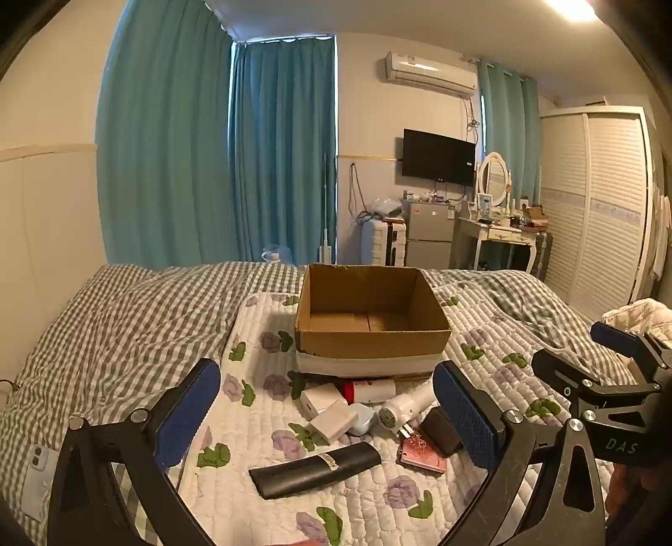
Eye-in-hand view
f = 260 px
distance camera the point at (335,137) 200.8 cm
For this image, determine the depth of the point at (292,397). 35.9 cm
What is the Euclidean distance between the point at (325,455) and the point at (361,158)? 226.8 cm
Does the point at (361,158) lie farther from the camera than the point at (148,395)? yep
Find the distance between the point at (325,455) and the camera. 23.7 cm
